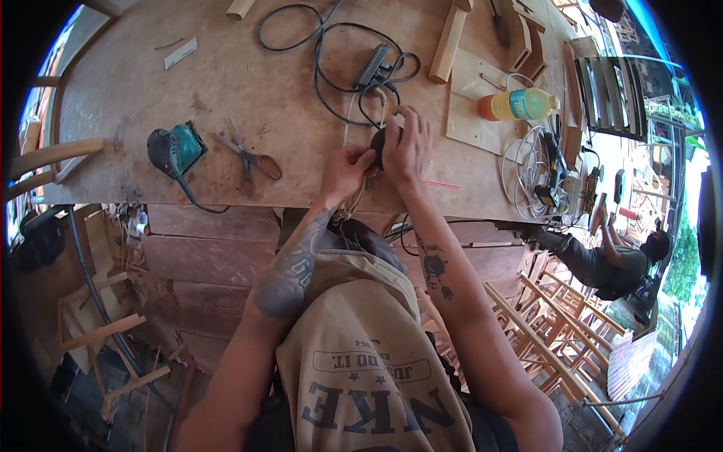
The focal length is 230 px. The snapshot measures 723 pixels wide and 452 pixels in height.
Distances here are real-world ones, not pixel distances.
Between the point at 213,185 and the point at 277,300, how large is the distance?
32.6 centimetres

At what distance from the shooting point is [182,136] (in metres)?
0.343

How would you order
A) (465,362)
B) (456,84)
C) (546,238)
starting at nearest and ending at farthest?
(465,362) → (456,84) → (546,238)

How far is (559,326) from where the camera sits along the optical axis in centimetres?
131.4

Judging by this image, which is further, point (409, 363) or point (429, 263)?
point (429, 263)

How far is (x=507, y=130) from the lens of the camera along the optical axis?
22.72 inches

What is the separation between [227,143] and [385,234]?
3.537 feet

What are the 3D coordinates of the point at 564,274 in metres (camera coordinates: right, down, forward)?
(2.549, 0.652, 2.046)

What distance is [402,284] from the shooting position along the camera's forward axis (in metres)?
0.527

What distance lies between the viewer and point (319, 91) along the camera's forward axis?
0.444 m

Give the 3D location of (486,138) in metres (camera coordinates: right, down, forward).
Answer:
(0.353, -0.242, 0.569)

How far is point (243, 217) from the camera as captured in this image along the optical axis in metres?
1.181

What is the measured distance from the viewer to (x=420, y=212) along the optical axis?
0.384 metres

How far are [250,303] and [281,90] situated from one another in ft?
1.440

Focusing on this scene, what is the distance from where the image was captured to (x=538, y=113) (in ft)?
1.208

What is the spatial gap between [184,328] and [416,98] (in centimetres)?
212.0

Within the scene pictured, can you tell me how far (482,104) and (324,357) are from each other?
26.92 inches

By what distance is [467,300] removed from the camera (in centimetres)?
32.9

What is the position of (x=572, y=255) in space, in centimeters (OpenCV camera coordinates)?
(141.6, 22.1, 107.2)

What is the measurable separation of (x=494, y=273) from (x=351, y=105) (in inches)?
73.06

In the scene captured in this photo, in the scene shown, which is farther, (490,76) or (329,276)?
(490,76)

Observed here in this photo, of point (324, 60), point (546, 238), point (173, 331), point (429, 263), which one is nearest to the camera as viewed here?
point (429, 263)

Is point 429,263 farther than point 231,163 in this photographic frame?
No
